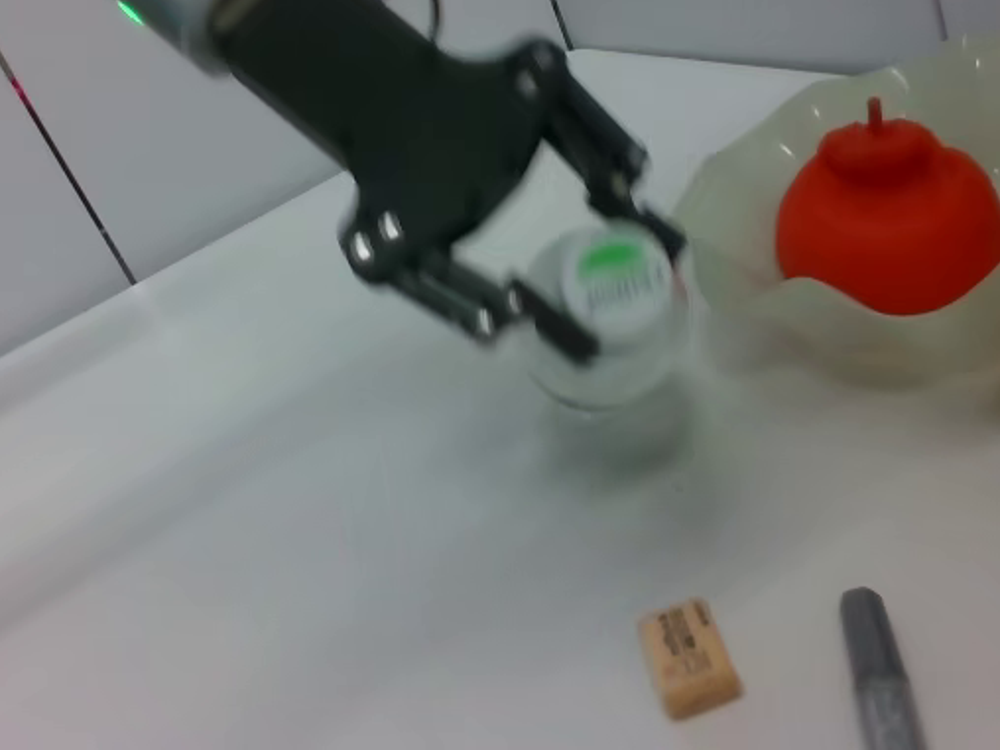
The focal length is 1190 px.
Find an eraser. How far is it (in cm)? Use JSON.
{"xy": [689, 666], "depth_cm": 34.2}
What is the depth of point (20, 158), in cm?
85.2
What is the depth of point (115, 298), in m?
0.878
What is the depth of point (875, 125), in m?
0.461
